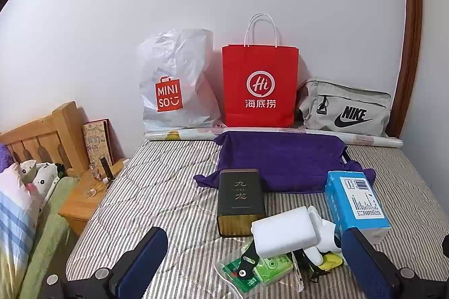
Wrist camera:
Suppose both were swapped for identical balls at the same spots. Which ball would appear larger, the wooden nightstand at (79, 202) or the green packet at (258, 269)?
the green packet
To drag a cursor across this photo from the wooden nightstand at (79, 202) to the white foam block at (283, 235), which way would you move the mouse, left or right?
right
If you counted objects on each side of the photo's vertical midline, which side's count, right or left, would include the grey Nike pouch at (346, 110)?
right
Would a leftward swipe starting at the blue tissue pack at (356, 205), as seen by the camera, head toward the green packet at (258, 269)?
yes
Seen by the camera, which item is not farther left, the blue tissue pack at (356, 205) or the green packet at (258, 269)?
the blue tissue pack
